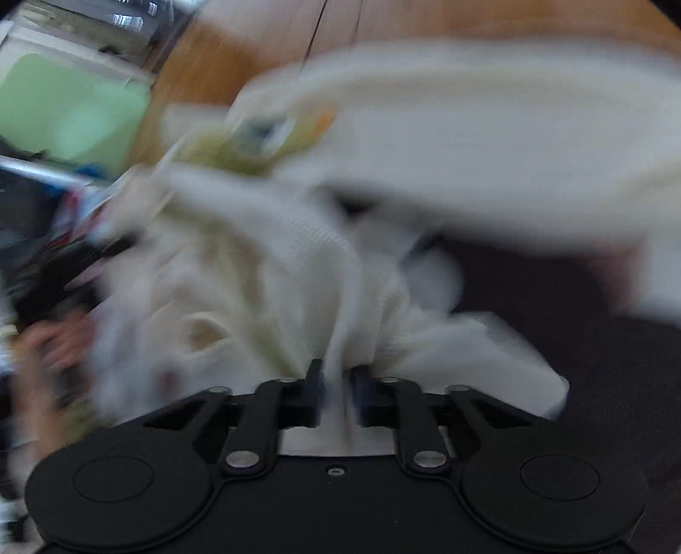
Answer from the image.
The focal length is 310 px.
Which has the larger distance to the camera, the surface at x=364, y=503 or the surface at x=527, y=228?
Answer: surface at x=527, y=228
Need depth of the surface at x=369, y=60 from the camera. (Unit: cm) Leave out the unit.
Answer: 25.4
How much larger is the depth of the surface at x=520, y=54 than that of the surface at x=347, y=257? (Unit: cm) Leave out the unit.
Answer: 3.3
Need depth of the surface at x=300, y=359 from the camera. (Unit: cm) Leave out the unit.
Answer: 13.6
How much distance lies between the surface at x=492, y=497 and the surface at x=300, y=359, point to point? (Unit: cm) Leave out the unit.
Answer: 10.3
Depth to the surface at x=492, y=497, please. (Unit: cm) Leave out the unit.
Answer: 4.3
